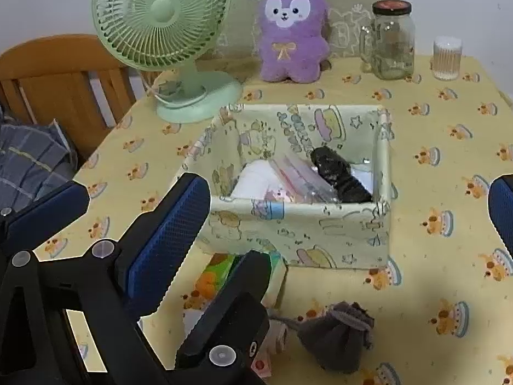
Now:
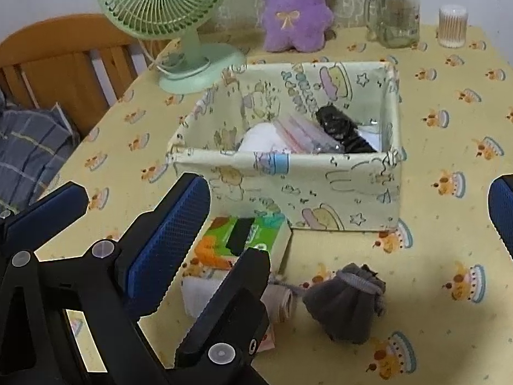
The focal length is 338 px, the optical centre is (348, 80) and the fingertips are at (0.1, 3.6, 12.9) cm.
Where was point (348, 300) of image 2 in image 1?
[339, 335]
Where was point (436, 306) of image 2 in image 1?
[421, 340]
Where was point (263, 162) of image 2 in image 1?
[260, 209]
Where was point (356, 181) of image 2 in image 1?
[348, 227]
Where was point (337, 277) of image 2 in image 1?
[329, 314]
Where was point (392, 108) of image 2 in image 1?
[383, 156]
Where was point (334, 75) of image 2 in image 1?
[328, 118]
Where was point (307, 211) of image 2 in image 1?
[301, 251]
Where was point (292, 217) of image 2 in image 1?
[287, 255]
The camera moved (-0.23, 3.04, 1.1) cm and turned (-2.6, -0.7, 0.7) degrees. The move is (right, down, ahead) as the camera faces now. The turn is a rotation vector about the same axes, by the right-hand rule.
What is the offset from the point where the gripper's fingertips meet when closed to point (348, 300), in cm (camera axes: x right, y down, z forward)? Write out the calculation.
In image 1: (339, 335)
Lens distortion: too large to triangulate
Depth ~ 19.9 cm
Right of the camera ~ 0.0 cm
Down from the camera ~ 15.2 cm
From the fingertips = (right, down, depth) - fingertips = (0.0, 15.2, 19.9) - (0.1, 3.6, 12.9) = (-0.1, 11.6, 7.0) cm
Is that point where the fingertips would close? no
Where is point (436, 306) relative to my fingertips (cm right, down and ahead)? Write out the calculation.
In image 1: (421, 340)
Lens distortion: too large to triangulate
Depth ~ 21.5 cm
Right of the camera ~ 6.8 cm
Down from the camera ~ 17.7 cm
From the fingertips = (right, down, depth) - fingertips = (6.8, 17.7, 21.5) - (0.1, 3.6, 12.9) = (6.7, 14.1, 8.6) cm
Is that point where the fingertips would close? no
